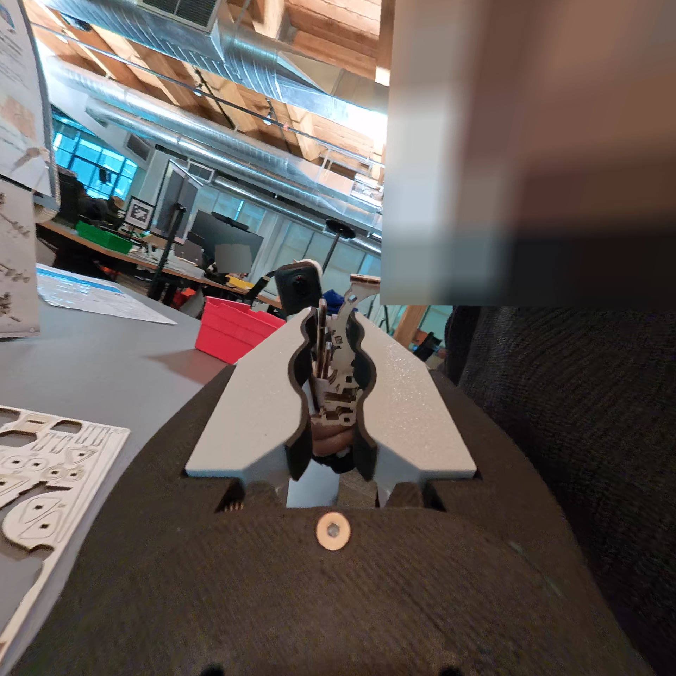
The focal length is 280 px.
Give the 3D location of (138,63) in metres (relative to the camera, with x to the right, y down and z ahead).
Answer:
(-2.866, -3.937, 4.068)

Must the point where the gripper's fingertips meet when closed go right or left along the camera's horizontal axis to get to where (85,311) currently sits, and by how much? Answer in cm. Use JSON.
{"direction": "left", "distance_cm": 43.0}

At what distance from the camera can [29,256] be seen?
319 mm

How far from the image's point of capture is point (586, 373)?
179 millimetres

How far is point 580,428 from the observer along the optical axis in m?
0.169

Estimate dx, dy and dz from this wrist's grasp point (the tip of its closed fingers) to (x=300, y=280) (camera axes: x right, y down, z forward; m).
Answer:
(-0.038, -0.044, 0.135)

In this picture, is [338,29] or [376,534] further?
[338,29]

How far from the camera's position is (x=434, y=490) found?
61 millimetres

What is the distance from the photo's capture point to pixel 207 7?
90.18 inches

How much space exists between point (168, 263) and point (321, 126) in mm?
2903

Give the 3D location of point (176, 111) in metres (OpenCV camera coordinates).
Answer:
(-2.550, -3.585, 4.481)

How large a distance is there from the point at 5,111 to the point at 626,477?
641mm

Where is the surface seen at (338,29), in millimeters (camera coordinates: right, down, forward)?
(2, -2942, 2707)

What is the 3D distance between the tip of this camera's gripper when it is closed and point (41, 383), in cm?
29.5

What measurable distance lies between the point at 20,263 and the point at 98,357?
124 mm

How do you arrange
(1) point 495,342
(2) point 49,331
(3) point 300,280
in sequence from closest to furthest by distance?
1. (1) point 495,342
2. (3) point 300,280
3. (2) point 49,331

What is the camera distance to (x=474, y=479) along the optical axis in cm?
6.3

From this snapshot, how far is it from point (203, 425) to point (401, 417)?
2.06 inches

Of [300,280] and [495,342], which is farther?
[300,280]

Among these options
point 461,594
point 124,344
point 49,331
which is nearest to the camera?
point 461,594

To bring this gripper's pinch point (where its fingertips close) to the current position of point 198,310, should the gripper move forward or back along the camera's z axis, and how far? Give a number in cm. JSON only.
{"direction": "forward", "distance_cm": 309.5}

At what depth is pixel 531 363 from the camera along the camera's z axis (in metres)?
0.211

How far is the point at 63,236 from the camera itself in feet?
6.695

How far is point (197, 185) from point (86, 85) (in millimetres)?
5750

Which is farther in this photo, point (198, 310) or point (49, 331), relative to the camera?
point (198, 310)

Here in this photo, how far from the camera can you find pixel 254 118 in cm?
443.6

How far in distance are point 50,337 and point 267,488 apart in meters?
0.445
